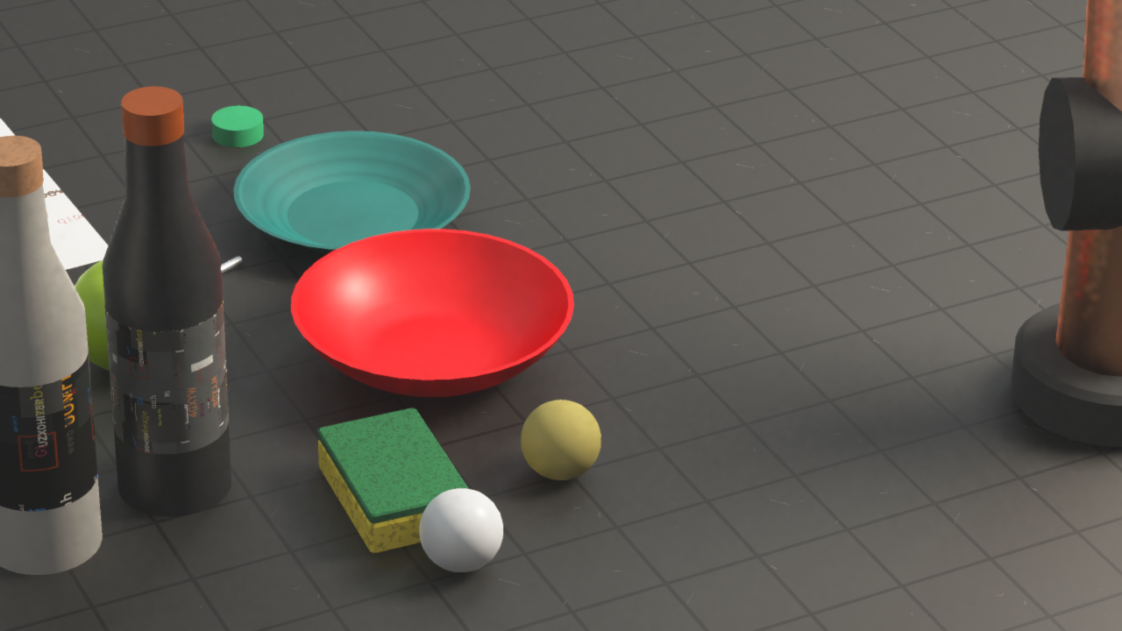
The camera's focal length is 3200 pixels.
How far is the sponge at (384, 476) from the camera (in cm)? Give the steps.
True size ≈ 6.1 cm
Edges: (341, 503), (438, 444)
Size in the image = √((438 − 341)² + (503 − 444)²) = 114 px
Depth = focal length × true size / size in the image = 3200 × 6.1 / 114 = 171.2 cm
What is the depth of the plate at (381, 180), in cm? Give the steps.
True size ≈ 13.9 cm
Edges: (241, 212), (458, 163)
Size in the image = √((458 − 241)² + (212 − 163)²) = 222 px
Depth = focal length × true size / size in the image = 3200 × 13.9 / 222 = 200.4 cm
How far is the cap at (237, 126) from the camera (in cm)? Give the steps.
True size ≈ 3.1 cm
Edges: (212, 126), (262, 126)
Size in the image = 262 − 212 = 50 px
Depth = focal length × true size / size in the image = 3200 × 3.1 / 50 = 198.4 cm
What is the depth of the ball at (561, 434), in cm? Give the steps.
True size ≈ 4.2 cm
Edges: (561, 400), (561, 479)
Size in the image = 479 − 400 = 79 px
Depth = focal length × true size / size in the image = 3200 × 4.2 / 79 = 170.1 cm
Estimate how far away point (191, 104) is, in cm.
205.2
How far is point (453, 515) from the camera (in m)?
1.61
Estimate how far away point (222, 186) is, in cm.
196.5
